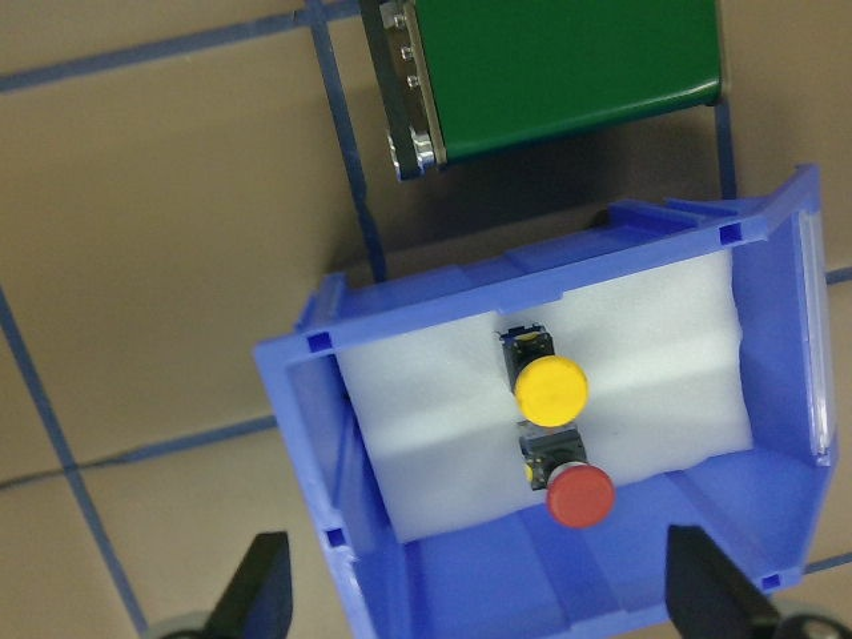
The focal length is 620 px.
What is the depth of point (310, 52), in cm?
36.9
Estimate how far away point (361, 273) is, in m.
0.406
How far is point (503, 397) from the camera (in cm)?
40.2
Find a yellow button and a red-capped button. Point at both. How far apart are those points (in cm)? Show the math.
Yellow button: pixel (551, 386), depth ≈ 32.8 cm
Red-capped button: pixel (581, 493), depth ≈ 33.7 cm
Offset across the image ≈ 6.1 cm
Depth offset = 33.7 − 32.8 = 0.9 cm
Distance = √(offset across the image² + depth offset²) = √(6.1² + 0.9²) = 6.2 cm
